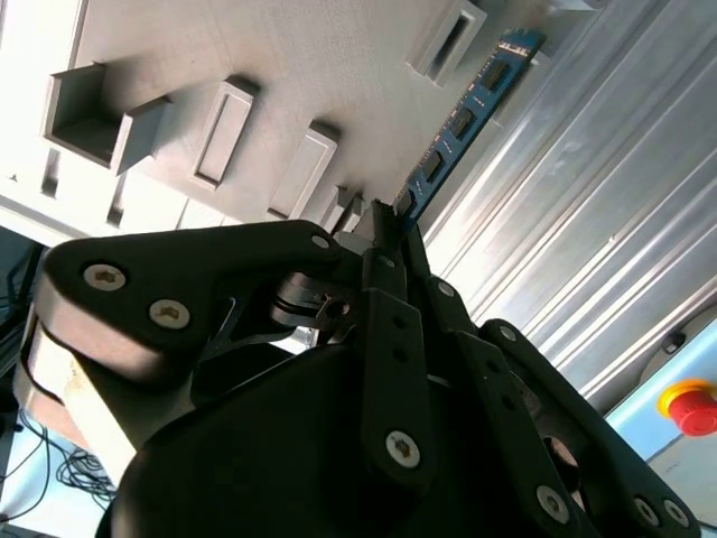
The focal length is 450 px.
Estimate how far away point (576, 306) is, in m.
0.300
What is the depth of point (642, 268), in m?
0.284
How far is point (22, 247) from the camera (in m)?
1.118
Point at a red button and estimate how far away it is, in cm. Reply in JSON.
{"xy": [692, 409], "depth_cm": 27.7}
